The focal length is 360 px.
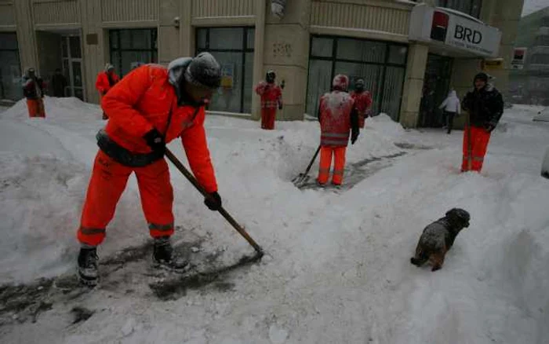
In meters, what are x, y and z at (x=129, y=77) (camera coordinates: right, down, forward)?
(-1.08, -0.70, 2.71)

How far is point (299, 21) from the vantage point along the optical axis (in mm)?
11398

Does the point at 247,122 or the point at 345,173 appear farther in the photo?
the point at 247,122

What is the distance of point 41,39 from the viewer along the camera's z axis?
16.3 metres

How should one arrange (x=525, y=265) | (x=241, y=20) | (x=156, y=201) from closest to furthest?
(x=525, y=265), (x=156, y=201), (x=241, y=20)

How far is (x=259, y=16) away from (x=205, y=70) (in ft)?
32.1

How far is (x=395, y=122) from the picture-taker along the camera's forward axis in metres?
13.2

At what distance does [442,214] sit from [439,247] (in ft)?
4.65

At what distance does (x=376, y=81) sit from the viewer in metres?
13.4

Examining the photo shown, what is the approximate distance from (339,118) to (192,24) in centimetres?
874

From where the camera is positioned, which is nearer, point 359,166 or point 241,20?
point 359,166

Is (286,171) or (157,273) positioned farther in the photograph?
(286,171)

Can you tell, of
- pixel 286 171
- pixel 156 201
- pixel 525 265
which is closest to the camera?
pixel 525 265

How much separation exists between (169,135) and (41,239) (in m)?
1.52

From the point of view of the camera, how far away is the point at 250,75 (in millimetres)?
12594

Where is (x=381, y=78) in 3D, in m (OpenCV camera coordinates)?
(3.96, -3.47, 13.44)

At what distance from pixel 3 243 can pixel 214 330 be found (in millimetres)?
2034

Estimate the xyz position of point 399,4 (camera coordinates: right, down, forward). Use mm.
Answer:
(4208, -5633, 12227)

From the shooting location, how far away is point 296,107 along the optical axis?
39.8 ft

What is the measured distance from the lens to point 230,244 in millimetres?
3740

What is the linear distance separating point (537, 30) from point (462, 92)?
4071 cm

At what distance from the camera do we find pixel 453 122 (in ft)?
55.1

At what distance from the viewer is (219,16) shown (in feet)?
39.6
